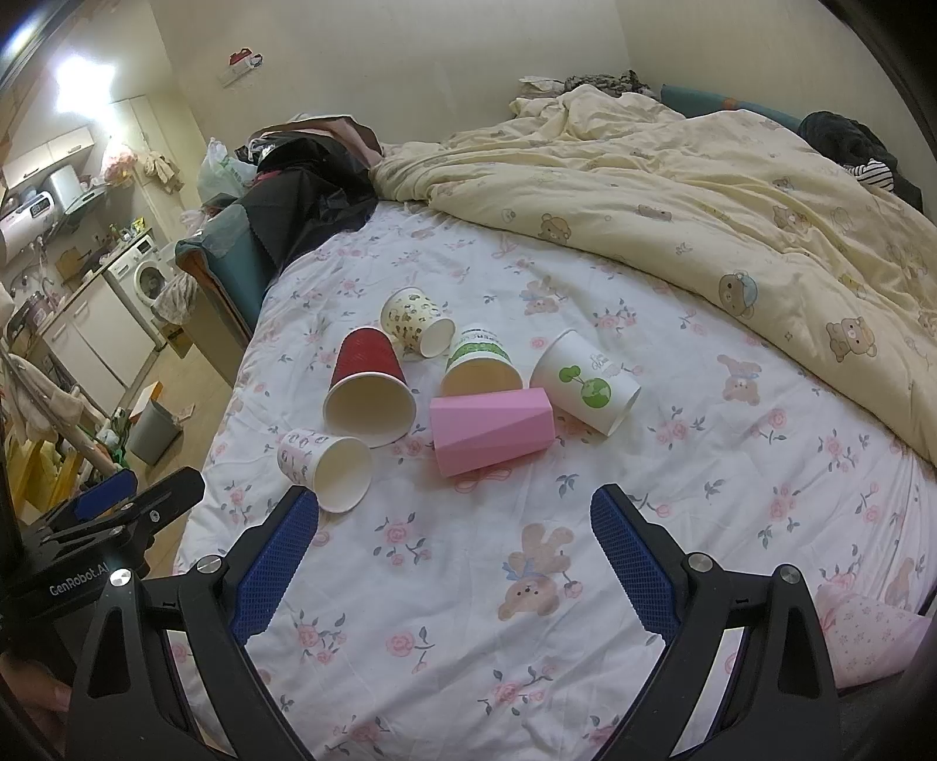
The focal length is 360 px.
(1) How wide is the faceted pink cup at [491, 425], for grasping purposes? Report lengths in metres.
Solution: 0.060
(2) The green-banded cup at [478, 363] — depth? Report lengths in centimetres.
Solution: 31.9
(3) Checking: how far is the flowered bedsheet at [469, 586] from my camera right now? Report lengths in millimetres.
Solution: 239
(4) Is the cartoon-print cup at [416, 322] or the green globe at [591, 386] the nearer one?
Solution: green globe
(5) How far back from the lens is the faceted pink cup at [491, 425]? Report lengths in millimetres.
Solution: 278
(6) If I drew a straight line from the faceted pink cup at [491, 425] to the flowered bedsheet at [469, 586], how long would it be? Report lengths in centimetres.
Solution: 12.6
